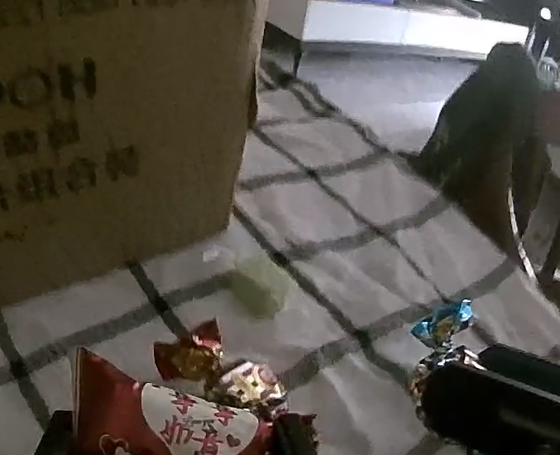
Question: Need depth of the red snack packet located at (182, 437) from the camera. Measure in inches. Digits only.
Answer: 4.1

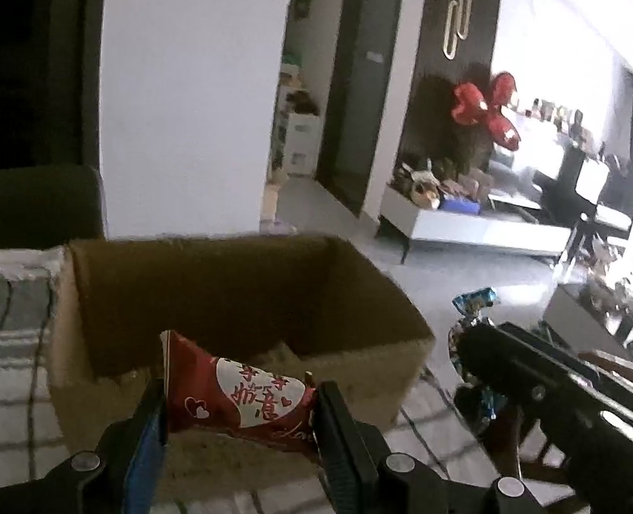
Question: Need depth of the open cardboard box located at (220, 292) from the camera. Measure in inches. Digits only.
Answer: 12.7

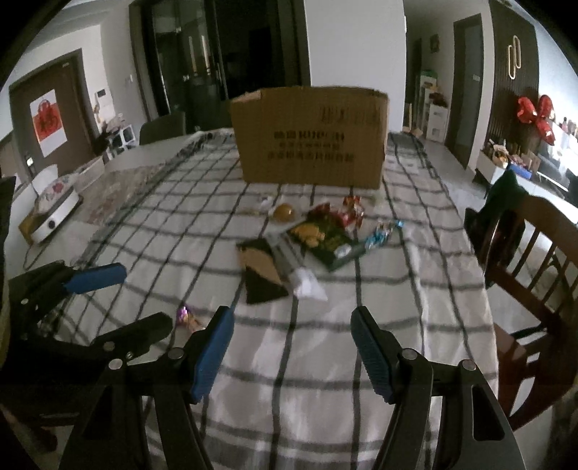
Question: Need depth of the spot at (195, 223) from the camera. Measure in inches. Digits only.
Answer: 12.4

